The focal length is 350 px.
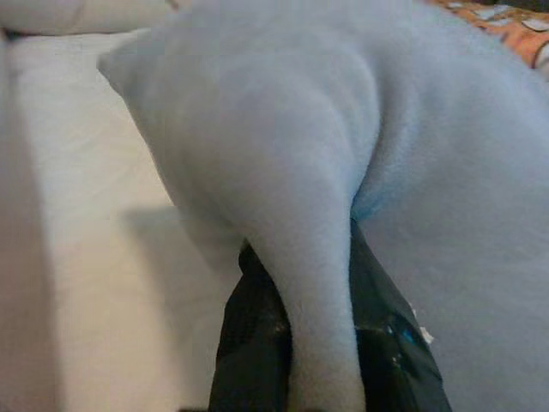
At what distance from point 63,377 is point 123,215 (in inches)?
7.18

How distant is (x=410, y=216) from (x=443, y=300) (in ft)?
0.08

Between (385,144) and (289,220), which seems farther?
(385,144)

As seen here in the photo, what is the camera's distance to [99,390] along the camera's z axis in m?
0.24

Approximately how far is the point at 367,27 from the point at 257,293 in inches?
3.45

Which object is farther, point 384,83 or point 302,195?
point 384,83

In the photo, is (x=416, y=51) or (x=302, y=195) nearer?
(x=302, y=195)

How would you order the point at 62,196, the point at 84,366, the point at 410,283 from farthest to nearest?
the point at 62,196
the point at 84,366
the point at 410,283

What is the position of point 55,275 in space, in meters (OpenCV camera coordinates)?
(-0.203, 0.062, 0.318)

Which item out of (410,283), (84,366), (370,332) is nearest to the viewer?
(370,332)

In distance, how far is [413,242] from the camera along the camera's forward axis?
98 mm

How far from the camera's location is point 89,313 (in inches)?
11.36

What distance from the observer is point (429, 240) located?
97 mm

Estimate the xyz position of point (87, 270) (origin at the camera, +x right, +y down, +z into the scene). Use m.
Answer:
(-0.177, 0.059, 0.324)

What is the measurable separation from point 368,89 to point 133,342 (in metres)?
0.26

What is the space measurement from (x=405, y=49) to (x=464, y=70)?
0.02 meters

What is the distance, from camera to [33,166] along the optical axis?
457 mm

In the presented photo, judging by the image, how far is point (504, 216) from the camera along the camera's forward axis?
0.10 meters

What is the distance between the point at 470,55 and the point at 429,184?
0.127ft

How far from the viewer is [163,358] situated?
26.3 centimetres

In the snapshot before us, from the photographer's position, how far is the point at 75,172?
0.45 meters

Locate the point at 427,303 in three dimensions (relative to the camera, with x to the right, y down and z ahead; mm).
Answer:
(37, 24, 88)

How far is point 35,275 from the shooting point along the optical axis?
29.7 centimetres
